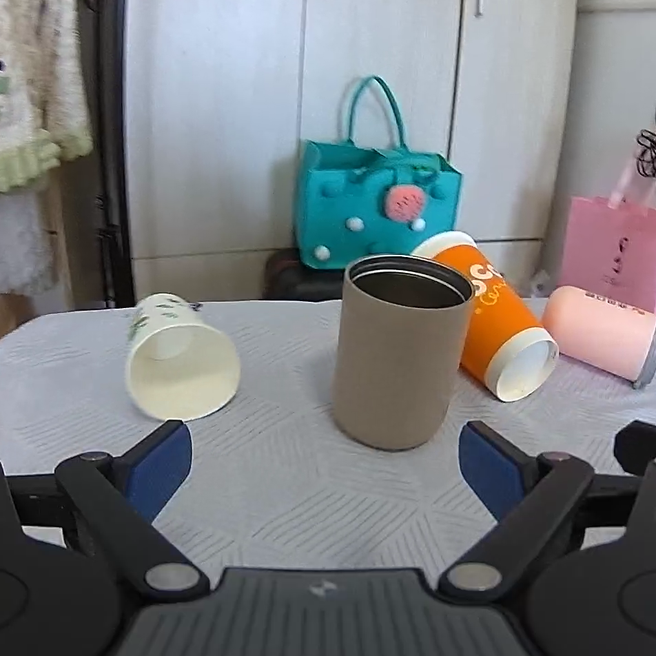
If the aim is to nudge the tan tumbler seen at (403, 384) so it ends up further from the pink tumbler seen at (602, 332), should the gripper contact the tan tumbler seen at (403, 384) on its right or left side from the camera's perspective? Right
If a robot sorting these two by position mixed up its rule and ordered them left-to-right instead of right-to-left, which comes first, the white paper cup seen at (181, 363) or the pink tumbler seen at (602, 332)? The white paper cup
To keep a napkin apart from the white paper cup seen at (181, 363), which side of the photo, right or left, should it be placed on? Right
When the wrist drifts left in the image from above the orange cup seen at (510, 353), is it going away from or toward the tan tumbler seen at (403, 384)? Toward
